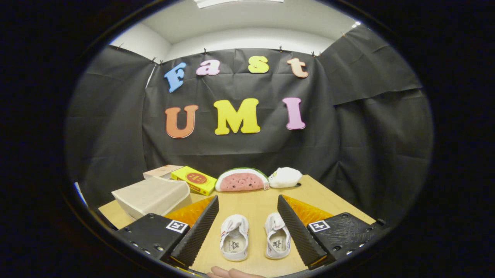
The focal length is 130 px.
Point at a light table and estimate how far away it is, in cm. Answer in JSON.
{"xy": [328, 200], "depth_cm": 44.2}
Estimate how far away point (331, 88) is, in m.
0.863
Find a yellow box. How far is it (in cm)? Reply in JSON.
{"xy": [194, 180], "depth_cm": 62.5}
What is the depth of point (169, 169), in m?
0.697
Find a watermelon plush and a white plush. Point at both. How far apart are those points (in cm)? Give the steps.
Watermelon plush: pixel (241, 180), depth ≈ 63.2 cm
White plush: pixel (285, 177), depth ≈ 64.0 cm
Difference in the image plane ≈ 23.6 cm
Depth difference = 64.0 − 63.2 = 0.8 cm
Straight-line distance = √(difference in the image plane² + depth difference²) = √(23.6² + 0.8²) = 23.6 cm
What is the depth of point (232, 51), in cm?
94.8
